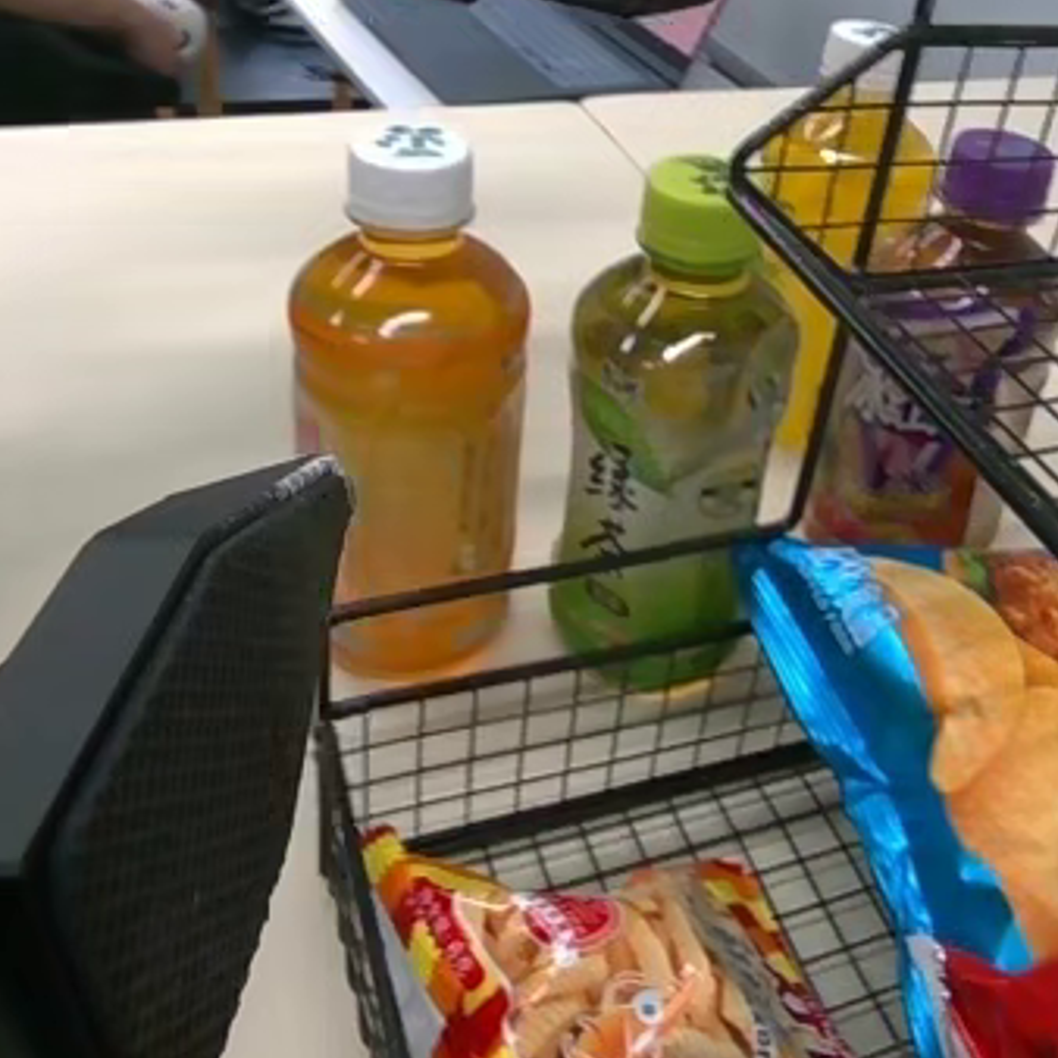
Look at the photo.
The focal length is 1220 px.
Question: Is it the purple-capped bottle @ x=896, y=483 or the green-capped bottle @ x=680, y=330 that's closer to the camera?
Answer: the green-capped bottle

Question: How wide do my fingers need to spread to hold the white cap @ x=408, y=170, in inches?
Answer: roughly 1.1 inches

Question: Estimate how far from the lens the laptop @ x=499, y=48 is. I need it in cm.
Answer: roughly 113.5 centimeters

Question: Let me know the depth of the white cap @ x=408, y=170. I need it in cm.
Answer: roughly 27.7 centimeters

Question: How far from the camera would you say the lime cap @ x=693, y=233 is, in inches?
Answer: roughly 11.4 inches

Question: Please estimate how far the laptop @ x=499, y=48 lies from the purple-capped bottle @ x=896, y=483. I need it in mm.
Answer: roughly 875 millimeters

